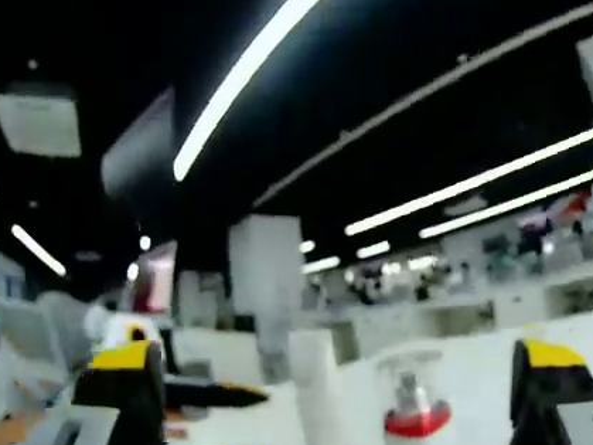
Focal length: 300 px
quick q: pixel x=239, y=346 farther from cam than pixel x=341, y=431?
Yes.
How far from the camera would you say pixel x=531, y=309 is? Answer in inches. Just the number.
63.3
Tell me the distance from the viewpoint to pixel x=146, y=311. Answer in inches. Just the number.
35.9
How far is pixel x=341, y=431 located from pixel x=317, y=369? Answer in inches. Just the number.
2.7
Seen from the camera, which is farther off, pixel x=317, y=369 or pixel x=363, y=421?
pixel x=363, y=421
